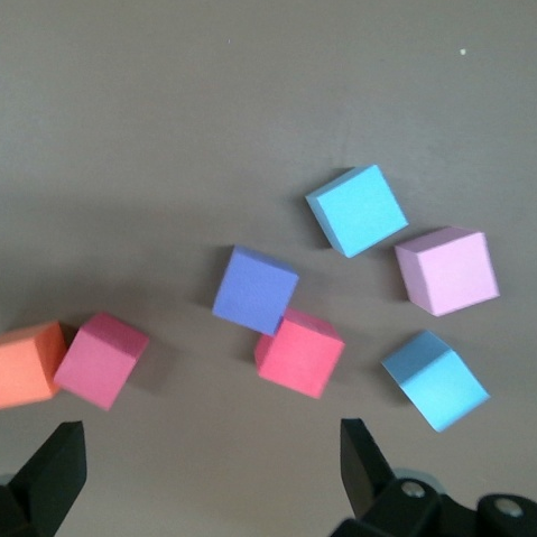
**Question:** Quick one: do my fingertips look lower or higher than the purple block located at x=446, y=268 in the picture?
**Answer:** lower

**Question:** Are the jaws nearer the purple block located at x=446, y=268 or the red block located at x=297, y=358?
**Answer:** the red block

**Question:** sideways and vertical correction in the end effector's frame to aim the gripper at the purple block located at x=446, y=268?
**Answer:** right: 7.6in, up: 1.4in

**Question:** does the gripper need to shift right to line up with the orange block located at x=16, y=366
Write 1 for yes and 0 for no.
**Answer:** 0

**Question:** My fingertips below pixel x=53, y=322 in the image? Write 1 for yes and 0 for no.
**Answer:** 1

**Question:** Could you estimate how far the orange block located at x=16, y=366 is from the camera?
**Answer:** ~15.7in

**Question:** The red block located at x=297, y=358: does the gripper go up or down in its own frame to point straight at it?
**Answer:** down

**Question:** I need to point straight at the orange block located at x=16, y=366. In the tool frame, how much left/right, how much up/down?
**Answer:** left: 7.7in, down: 2.2in

